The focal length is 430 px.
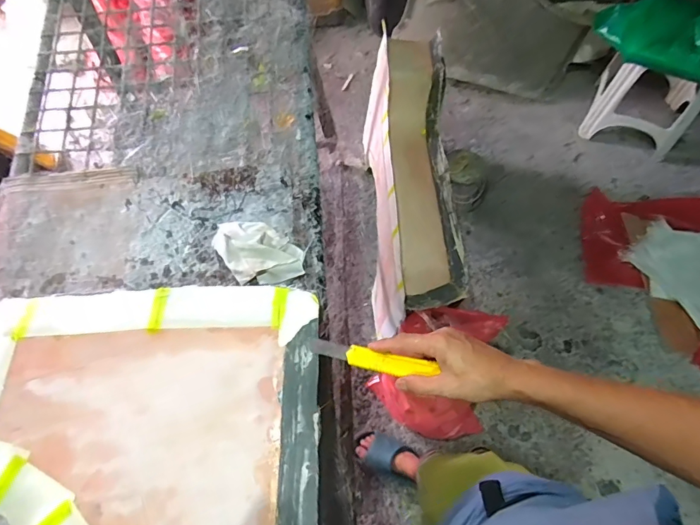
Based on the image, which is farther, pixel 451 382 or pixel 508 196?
pixel 508 196

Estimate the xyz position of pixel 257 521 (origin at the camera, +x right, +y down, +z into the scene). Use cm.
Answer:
(-9.9, 27.9, 46.0)

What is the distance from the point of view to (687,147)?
1.676 m

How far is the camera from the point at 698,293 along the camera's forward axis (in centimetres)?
140.4

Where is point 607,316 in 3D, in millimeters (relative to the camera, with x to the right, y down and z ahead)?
(893, 187, 1458)

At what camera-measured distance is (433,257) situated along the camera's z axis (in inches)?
42.82

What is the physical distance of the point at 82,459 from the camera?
49.4 cm

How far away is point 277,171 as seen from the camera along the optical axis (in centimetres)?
84.2

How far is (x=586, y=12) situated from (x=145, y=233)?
1.692 m

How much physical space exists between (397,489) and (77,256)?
1.047 meters

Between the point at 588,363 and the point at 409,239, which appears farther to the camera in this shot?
the point at 588,363

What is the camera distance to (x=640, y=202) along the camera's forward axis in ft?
5.091

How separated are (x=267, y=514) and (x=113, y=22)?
42.95 inches

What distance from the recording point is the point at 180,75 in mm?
945

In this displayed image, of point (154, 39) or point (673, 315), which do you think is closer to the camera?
point (154, 39)

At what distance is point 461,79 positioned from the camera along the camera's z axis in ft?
5.770

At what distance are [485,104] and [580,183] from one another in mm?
518

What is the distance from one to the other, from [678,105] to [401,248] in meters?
1.397

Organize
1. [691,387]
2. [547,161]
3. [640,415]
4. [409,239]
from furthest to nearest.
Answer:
[547,161], [691,387], [409,239], [640,415]

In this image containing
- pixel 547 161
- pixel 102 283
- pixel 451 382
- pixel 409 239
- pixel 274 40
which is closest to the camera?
pixel 451 382

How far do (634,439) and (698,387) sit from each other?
52.15 inches

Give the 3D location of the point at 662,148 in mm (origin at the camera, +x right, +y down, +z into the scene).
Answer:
(1189, -432, 1604)

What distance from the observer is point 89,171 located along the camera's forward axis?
0.860 meters
